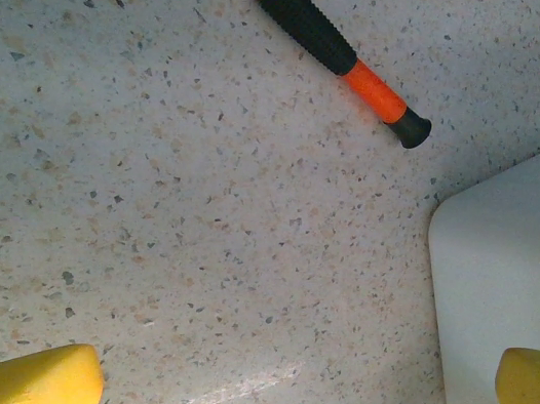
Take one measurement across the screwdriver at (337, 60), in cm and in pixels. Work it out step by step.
Actual span ≈ 1.2 cm
Endpoints: (329, 69), (352, 47)
Span in pixels = √((352 − 329)² + (69 − 47)²) = 32 px
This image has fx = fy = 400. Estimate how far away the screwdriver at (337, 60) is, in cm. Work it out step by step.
Depth = focal length × actual span ÷ span in pixels = 400 × 1.2 ÷ 32 = 15.0 cm
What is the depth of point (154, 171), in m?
0.14
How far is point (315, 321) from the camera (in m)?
0.18
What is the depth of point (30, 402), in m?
0.07
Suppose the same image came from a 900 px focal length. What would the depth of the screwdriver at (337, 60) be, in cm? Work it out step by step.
Depth = focal length × actual span ÷ span in pixels = 900 × 1.2 ÷ 32 = 33.8 cm
